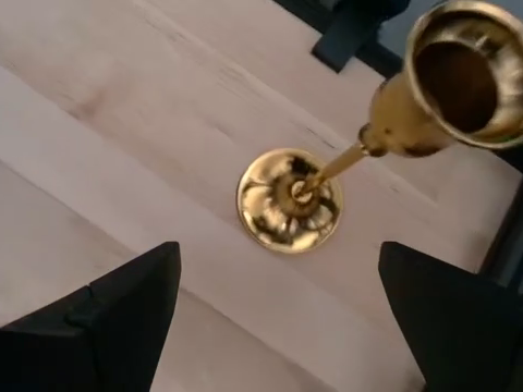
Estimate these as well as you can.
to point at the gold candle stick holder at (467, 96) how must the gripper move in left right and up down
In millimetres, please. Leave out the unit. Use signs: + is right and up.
(+43, +50)
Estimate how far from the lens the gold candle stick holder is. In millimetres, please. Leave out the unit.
86
